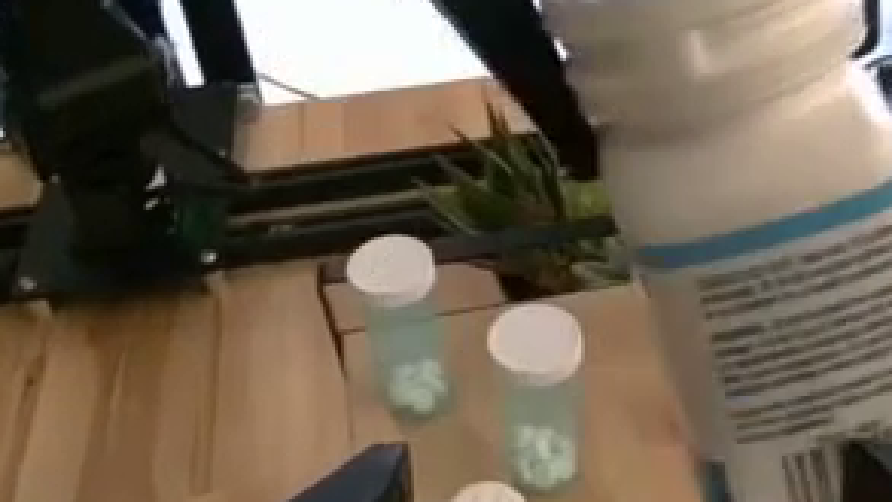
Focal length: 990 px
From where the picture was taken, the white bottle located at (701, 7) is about 10.4 centimeters away.
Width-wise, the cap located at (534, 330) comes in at 2.6 centimeters.
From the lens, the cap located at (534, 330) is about 28.0 centimeters away.
